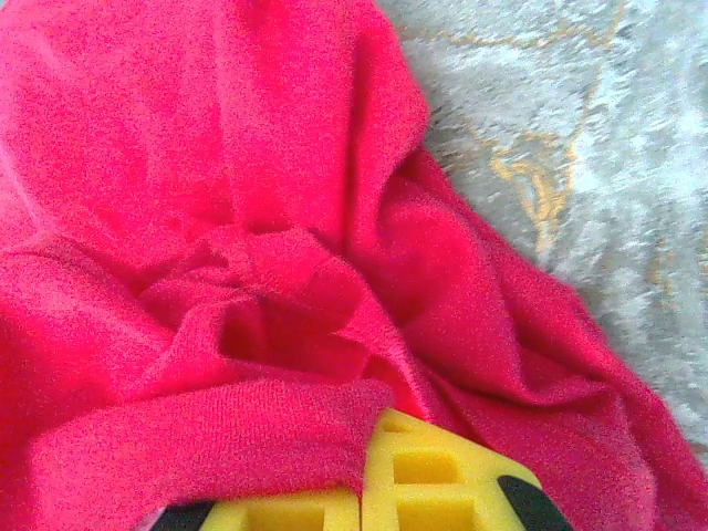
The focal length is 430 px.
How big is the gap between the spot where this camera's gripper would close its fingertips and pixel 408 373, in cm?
2.1

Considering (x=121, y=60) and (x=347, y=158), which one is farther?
(x=121, y=60)

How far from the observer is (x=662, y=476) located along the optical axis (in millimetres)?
117

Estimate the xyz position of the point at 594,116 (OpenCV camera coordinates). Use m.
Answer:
(0.073, -0.046, 0.131)

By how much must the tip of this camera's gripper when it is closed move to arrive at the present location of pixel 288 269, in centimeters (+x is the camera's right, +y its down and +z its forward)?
(-2.1, -3.4, 3.5)

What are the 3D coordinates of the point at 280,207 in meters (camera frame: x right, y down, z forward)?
(-0.025, -0.019, 0.142)

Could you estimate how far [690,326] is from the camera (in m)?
0.121

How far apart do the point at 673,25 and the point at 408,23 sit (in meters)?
0.084

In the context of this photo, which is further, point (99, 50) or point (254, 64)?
point (99, 50)

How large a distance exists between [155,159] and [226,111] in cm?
7.1

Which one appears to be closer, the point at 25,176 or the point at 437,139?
the point at 437,139

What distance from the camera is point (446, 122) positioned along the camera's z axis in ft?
0.510

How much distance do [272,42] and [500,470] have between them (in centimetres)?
13.5

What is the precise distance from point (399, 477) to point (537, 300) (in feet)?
0.257

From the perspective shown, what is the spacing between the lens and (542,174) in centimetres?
14.0

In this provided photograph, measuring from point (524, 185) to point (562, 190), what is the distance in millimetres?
12

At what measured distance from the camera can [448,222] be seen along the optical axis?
129 millimetres

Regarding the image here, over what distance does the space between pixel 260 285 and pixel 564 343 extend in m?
0.091

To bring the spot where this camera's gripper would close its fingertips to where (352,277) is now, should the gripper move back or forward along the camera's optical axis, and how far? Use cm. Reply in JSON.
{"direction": "forward", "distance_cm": 3.2}

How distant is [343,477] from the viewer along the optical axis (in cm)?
6.3

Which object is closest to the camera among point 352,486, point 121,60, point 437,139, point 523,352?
point 352,486

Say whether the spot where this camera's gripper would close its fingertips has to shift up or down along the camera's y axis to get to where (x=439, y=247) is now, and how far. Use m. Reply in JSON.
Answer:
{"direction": "up", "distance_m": 0.041}

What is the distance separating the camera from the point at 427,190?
0.480 ft

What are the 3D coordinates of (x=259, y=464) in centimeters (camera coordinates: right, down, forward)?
(-1.4, 2.9, 6.2)

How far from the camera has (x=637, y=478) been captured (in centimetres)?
10.4

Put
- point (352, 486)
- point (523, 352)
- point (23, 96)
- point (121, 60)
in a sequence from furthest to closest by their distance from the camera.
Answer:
point (23, 96)
point (121, 60)
point (523, 352)
point (352, 486)

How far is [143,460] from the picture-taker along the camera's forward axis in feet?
0.213
